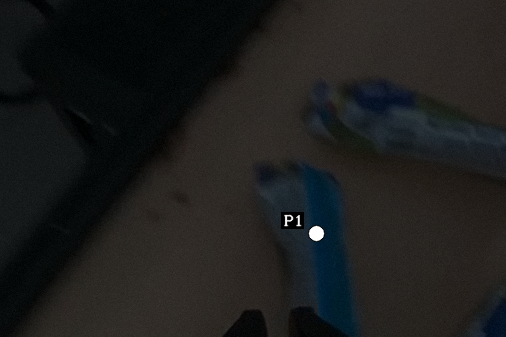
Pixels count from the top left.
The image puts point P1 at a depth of 7.5 inches.
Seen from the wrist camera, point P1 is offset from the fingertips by 1.0 inches right.
